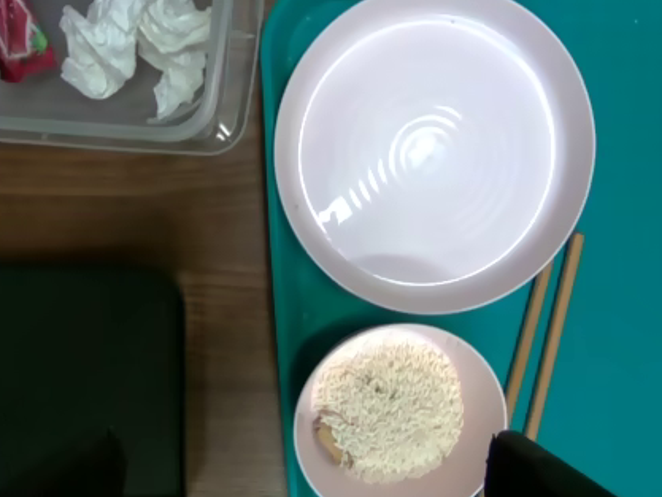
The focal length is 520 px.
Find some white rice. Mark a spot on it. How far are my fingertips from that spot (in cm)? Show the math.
Where the fingertips would meet: pixel (302, 451), depth ~ 9.5 cm
White rice: pixel (389, 388), depth ~ 31.2 cm
Ahead = object depth - fingertip depth = 31.2 - 9.5 = 21.7 cm
Right of the fingertips ~ 5.0 cm
Down from the fingertips ~ 3.9 cm
Straight-line distance = sqrt(ahead**2 + right**2 + down**2) = sqrt(21.7**2 + 5.0**2 + 3.9**2) = 22.6 cm
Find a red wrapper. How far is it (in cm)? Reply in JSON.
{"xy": [0, 10], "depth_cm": 25.7}
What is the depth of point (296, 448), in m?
0.300
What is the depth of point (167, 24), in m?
0.242
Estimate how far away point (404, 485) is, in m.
0.318
